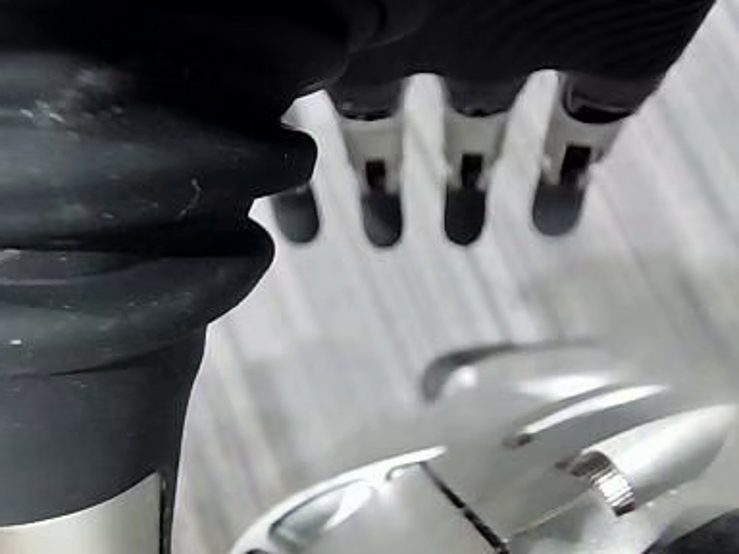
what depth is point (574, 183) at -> 7 inches
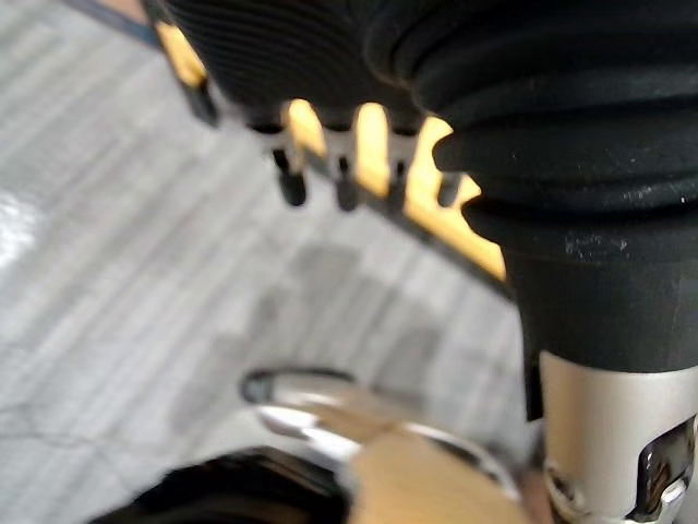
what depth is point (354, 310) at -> 22 inches
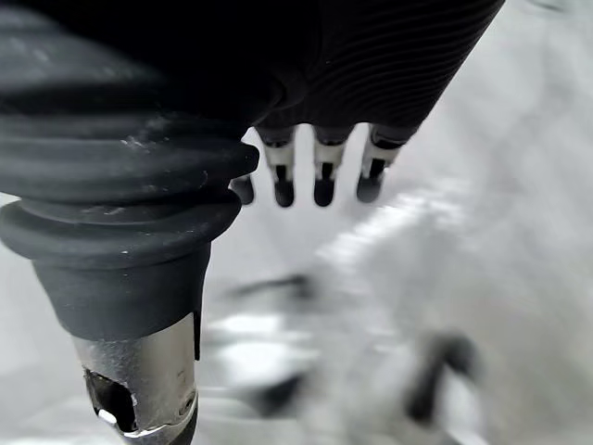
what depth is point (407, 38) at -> 2 inches
